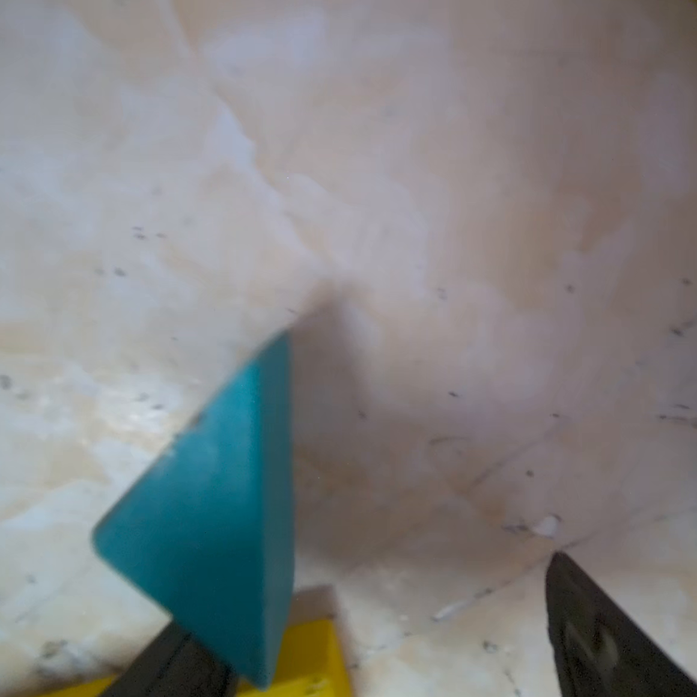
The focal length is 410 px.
Question: teleop check: sideways distance from claw to the teal triangle near (211,531)? Roughly is fine. Don't use digits.
Answer: three centimetres left

